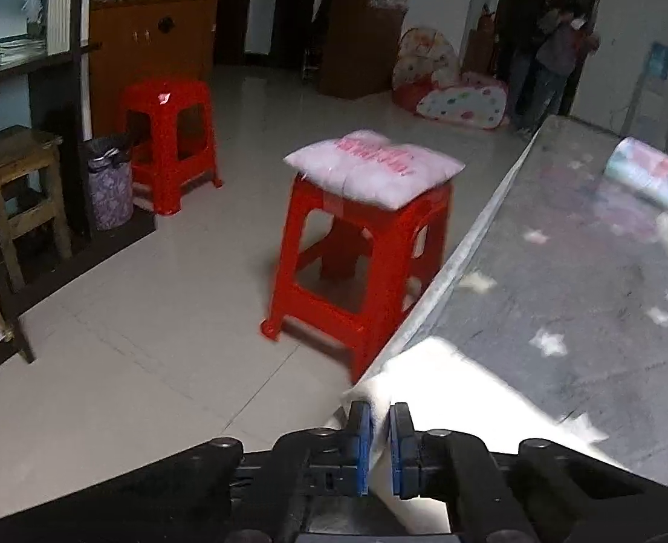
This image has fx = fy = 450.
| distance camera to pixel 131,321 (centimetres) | 117 |
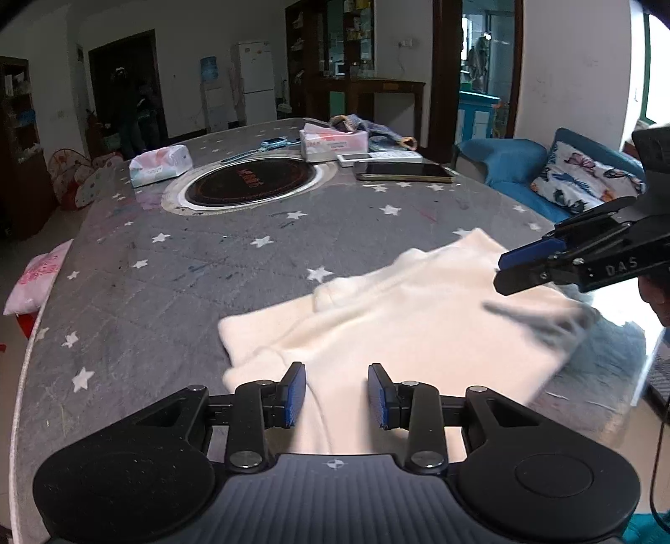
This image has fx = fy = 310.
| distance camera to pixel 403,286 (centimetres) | 24 |
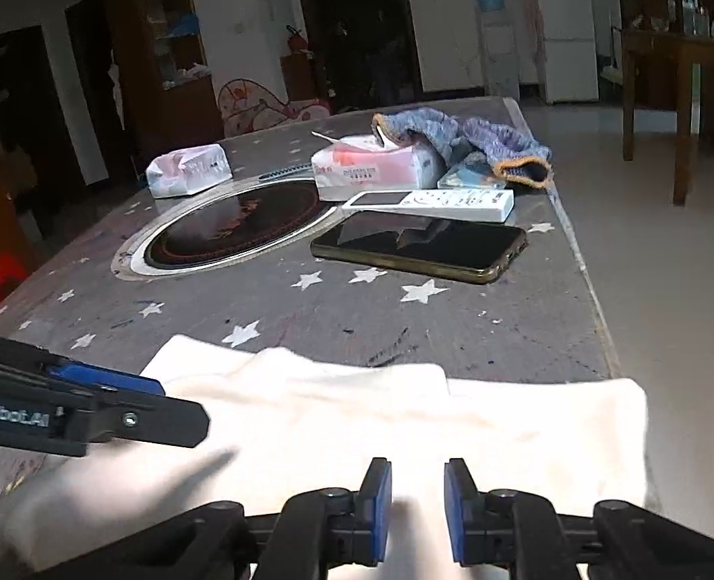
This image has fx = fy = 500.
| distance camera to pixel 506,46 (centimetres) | 414 |
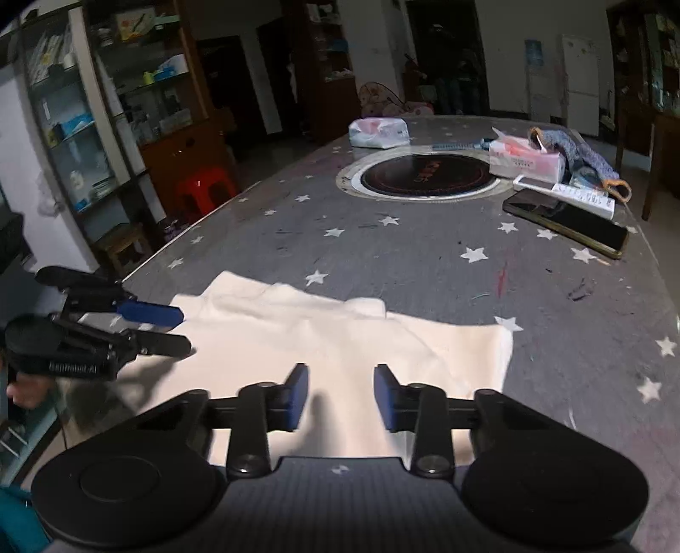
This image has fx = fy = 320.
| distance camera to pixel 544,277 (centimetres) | 24 |
